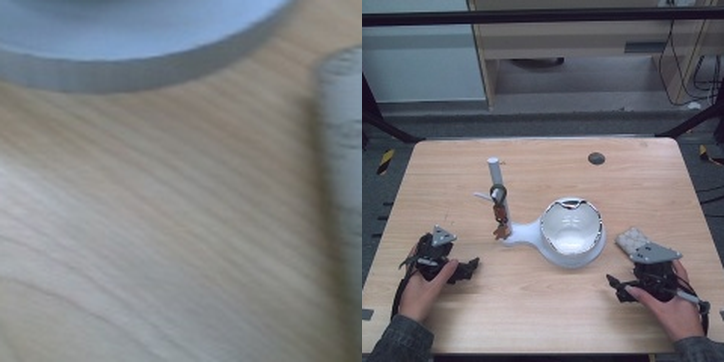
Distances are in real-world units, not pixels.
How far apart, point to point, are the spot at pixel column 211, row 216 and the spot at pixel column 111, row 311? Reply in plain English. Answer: A string stretched from the spot at pixel column 211, row 216 to the spot at pixel column 111, row 311 would measure 3.7 centimetres.
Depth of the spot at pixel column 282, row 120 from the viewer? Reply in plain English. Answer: From the lens, the spot at pixel column 282, row 120 is about 16.5 centimetres away.
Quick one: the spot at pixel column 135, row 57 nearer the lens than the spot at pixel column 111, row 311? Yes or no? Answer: no
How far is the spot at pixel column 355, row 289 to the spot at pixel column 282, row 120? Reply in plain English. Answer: distance from the spot at pixel column 355, row 289 to the spot at pixel column 282, row 120 is roughly 5.9 centimetres
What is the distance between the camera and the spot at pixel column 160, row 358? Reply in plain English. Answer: As far as I can tell, the spot at pixel column 160, row 358 is 12.8 centimetres from the camera.
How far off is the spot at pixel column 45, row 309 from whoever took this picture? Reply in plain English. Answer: The z-distance from the camera to the spot at pixel column 45, row 309 is 12.9 centimetres.
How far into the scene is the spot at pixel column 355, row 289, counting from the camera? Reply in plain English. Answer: The distance between the lens and the spot at pixel column 355, row 289 is 12.6 centimetres.
